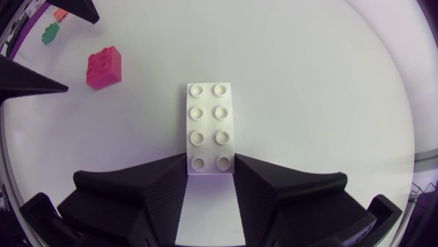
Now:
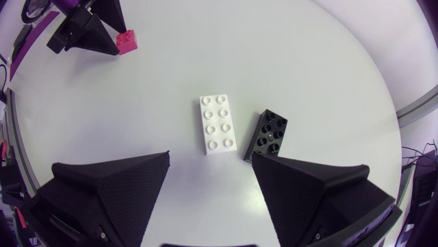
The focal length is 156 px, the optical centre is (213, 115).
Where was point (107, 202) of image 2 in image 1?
on the gripper
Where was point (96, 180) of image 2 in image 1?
on the gripper
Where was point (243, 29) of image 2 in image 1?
[295, 57]
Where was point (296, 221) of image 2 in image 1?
on the gripper
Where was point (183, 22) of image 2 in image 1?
[197, 33]
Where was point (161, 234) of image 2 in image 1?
out of view
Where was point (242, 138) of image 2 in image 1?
hidden
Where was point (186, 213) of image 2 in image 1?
out of view
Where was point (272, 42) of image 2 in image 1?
[331, 85]
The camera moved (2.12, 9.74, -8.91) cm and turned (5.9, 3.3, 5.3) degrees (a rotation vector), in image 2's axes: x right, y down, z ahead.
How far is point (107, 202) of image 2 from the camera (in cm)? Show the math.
Match in image 1: it moves with the camera, so can't triangulate
Depth by eye ≈ 4.6 cm
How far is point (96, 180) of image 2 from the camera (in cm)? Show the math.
Match in image 1: it moves with the camera, so can't triangulate
Depth by eye ≈ 4.3 cm
